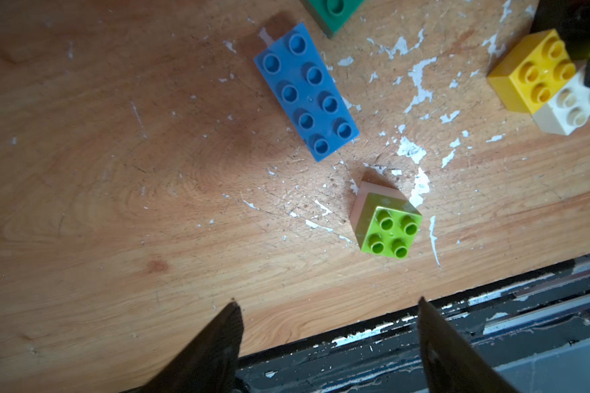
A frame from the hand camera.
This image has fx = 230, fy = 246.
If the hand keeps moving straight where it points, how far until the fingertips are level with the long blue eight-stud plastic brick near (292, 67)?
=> Roughly 7.2 centimetres
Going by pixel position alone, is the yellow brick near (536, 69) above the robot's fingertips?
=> Yes
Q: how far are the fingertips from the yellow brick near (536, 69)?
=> Roughly 17.5 centimetres
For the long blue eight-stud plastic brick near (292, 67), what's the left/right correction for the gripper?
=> 1.8 centimetres to the left
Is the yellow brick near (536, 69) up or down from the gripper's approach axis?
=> Up
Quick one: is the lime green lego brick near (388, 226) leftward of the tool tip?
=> No
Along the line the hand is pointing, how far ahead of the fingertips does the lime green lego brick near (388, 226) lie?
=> Roughly 4.9 centimetres
